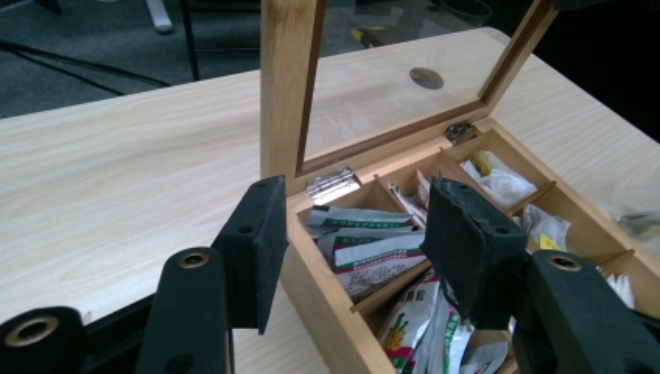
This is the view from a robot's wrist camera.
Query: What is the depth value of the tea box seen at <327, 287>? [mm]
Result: 189 millimeters
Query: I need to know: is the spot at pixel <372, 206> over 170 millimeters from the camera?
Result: yes
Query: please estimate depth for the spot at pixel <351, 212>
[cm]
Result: 20.8 centimeters
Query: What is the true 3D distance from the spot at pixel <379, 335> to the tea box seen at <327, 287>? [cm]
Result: 6.1 centimeters
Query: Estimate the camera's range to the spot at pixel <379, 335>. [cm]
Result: 22.0 centimeters
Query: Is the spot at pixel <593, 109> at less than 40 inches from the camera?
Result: yes
